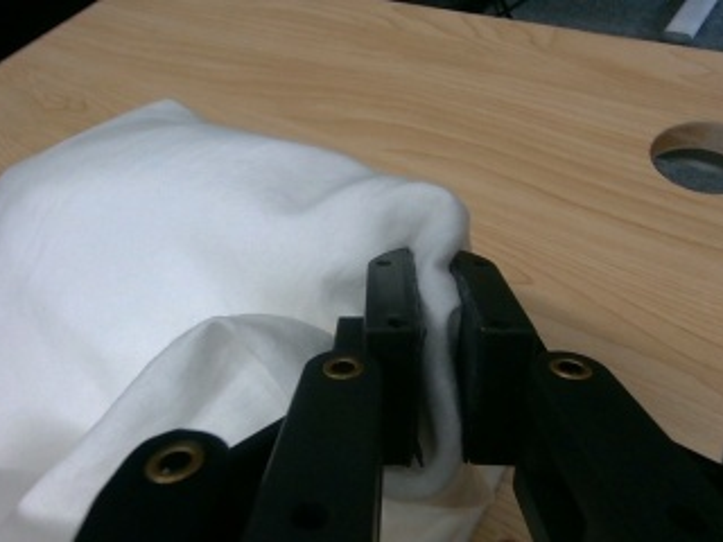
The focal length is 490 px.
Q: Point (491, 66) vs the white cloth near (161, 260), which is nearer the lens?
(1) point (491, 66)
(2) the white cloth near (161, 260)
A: (2)
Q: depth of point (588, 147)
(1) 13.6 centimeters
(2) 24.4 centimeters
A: (2)
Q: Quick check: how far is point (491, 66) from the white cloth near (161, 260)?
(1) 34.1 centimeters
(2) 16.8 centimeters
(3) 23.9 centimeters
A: (3)
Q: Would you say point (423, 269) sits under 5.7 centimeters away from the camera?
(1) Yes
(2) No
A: (2)
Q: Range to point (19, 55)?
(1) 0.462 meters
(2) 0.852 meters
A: (1)
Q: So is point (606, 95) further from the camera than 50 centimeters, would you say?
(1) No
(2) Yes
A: (1)
